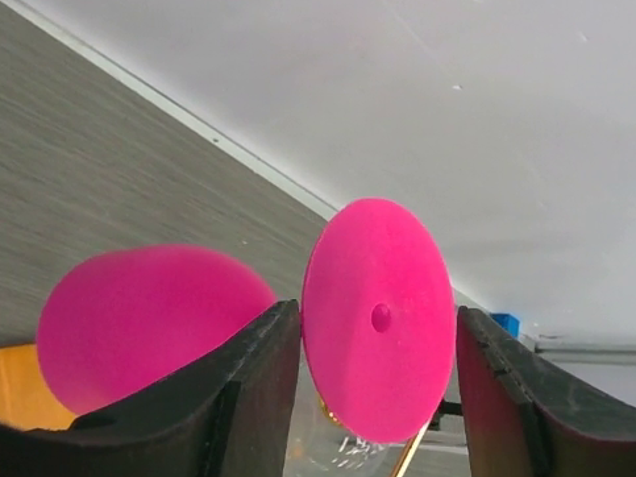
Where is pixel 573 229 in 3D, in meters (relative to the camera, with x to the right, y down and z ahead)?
(0.275, -0.009, 0.586)

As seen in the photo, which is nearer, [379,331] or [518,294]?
[379,331]

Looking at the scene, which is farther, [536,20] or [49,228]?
[49,228]

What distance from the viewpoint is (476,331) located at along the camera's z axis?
0.385 feet

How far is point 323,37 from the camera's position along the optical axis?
1.364 feet

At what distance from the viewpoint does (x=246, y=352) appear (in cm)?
10.8

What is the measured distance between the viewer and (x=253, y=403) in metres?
0.098

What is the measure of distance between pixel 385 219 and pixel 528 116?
311mm

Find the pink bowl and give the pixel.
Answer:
(144, 323)

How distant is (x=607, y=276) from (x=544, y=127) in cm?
32.0

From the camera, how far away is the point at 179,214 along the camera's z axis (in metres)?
0.517

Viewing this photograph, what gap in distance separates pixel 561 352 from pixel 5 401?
87.8 cm

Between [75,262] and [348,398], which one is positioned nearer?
[348,398]

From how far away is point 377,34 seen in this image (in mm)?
399

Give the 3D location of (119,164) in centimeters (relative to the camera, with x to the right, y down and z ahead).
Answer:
(-15.9, -6.0, 48.3)

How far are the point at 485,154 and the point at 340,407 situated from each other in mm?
391

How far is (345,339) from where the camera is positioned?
16.3cm

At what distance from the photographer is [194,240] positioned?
1.719ft
